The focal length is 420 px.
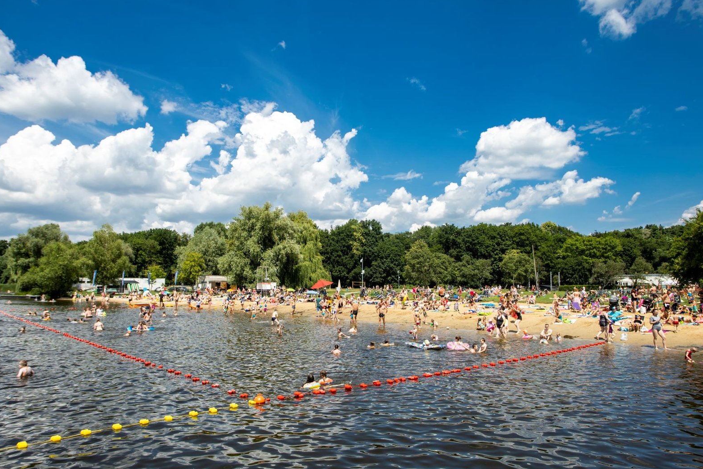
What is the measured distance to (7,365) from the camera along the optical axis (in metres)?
20.3

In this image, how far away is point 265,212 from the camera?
203 feet

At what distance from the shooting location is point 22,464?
9614 millimetres

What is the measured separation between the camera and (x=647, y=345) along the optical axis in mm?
25248

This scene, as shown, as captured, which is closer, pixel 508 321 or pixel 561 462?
pixel 561 462

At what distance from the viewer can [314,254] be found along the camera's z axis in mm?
69342

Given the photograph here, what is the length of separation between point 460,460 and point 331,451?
3.07 metres

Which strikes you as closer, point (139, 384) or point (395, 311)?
point (139, 384)

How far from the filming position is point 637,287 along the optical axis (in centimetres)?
5679

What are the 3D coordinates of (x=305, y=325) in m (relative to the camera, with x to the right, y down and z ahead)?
(-4.24, 8.37, 37.97)

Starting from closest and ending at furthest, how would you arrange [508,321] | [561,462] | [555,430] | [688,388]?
[561,462]
[555,430]
[688,388]
[508,321]

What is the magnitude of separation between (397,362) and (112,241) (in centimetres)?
7345

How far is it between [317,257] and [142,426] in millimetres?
57787

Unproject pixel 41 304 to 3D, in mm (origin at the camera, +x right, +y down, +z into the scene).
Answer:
(-44243, 10126, 59370)

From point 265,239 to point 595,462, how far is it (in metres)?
56.7

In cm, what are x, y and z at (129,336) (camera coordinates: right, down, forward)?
(-1644, 758, 3078)

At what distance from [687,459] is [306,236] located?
211ft

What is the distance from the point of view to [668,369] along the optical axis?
19.1 metres

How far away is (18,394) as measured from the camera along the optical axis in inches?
609

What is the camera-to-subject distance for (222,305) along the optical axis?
5896 centimetres

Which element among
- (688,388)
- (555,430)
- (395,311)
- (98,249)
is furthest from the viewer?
(98,249)

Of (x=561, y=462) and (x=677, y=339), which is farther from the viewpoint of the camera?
(x=677, y=339)

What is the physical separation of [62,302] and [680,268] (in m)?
76.9
